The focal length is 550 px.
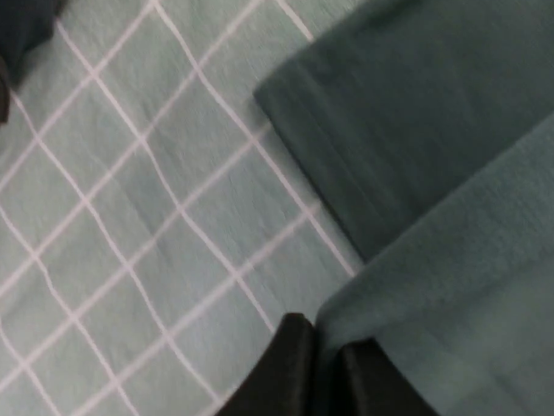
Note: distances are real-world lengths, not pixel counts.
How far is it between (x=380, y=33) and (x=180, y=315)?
0.521 feet

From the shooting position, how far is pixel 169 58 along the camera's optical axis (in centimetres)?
25.9

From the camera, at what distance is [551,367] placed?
0.657 feet

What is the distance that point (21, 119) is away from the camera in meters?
0.298

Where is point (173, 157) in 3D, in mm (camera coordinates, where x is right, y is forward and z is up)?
(-49, 263, 24)

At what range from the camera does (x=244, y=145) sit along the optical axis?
0.248m

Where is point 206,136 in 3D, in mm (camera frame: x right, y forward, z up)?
(-32, 255, 33)

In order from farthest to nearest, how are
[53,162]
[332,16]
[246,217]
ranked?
[53,162]
[246,217]
[332,16]

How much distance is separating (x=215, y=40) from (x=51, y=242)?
140mm

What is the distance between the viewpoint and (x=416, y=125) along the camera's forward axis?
0.219m

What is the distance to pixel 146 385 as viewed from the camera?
282 mm

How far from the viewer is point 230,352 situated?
0.853 feet

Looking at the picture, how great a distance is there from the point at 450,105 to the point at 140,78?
0.144 metres

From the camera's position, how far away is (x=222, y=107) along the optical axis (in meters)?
0.250

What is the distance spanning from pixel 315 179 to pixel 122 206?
10.4 cm

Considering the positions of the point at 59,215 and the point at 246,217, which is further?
the point at 59,215

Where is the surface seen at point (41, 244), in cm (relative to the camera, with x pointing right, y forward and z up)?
(-12.5, 30.2, -2.0)

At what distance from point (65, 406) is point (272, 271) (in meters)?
0.149

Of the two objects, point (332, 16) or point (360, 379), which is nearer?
point (360, 379)

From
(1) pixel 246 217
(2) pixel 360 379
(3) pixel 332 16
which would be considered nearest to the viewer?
(2) pixel 360 379

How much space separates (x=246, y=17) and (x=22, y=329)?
0.210m

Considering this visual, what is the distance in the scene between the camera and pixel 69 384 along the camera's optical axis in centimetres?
30.3

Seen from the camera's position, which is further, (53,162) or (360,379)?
(53,162)
